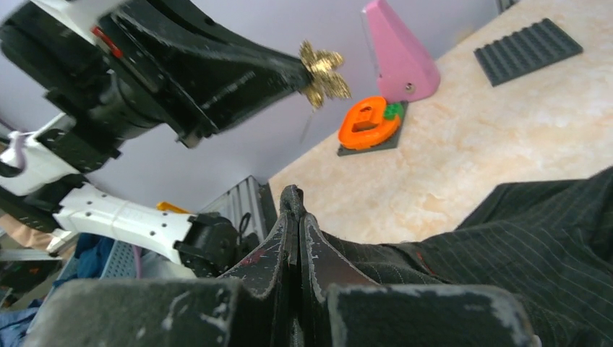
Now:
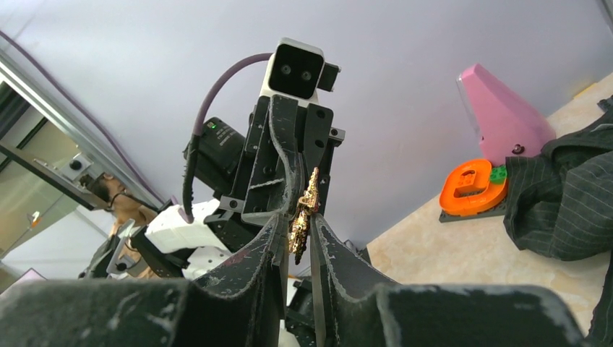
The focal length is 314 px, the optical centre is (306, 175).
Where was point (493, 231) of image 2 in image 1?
[382, 163]
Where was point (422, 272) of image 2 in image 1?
[319, 202]
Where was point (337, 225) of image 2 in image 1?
[240, 161]
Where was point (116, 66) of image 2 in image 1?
out of view
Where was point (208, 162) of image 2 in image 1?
moved
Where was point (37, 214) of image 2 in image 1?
out of view
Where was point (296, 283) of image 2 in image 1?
[191, 218]
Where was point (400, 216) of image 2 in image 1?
[302, 151]
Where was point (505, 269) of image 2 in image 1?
[389, 195]
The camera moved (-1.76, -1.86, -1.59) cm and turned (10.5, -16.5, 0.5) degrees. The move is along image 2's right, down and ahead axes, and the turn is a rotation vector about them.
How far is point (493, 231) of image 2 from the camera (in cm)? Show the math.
Same point in image 1: (382, 163)
Lens distortion: small
With the camera's turn undone = (382, 163) rotated by (-10.5, 16.5, -0.5) degrees = (490, 222)
Disparity in y = 222 - 231 = -9 px, too small to triangulate
Depth by eye: about 51.6 cm
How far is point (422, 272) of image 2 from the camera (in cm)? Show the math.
Same point in image 1: (319, 202)
Lens distortion: small
With the camera's turn undone = (319, 202) rotated by (-10.5, 16.5, -0.5) degrees = (416, 265)
Disparity in y = 265 - 272 = -7 px, too small to triangulate
Depth by eye: about 55.9 cm
